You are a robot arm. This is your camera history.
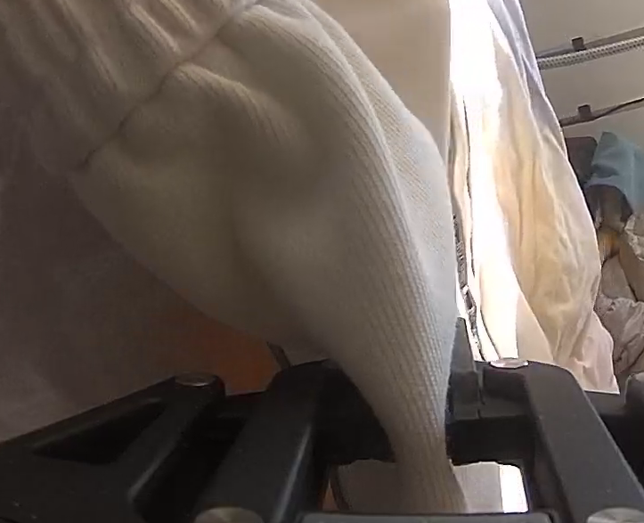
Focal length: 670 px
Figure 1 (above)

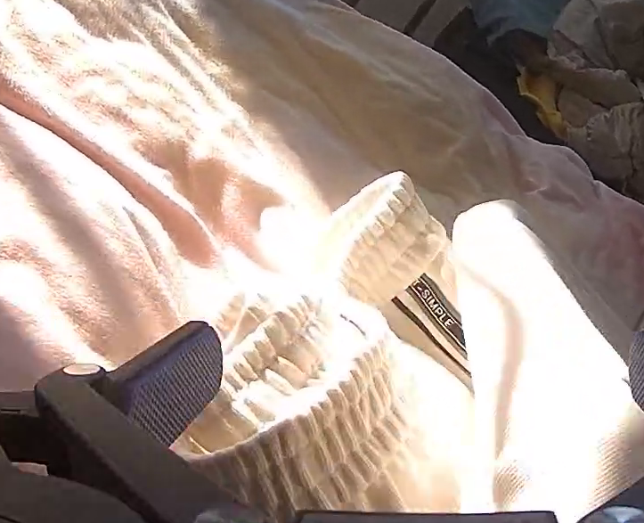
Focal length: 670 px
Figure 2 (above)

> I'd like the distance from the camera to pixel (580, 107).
approximately 1.206 m
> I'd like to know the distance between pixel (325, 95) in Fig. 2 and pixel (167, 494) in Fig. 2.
approximately 0.418 m
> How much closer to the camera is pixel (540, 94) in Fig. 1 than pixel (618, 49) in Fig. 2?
0.618 m
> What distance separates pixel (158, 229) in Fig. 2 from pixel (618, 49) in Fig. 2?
approximately 1.223 m
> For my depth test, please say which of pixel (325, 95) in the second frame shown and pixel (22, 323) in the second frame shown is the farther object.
pixel (325, 95) in the second frame shown
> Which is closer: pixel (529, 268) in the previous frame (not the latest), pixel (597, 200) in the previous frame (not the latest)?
pixel (529, 268) in the previous frame (not the latest)
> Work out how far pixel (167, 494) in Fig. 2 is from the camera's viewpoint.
approximately 0.074 m
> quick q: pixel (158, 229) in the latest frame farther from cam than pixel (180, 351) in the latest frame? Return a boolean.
true
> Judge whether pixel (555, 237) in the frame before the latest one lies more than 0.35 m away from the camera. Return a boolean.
true
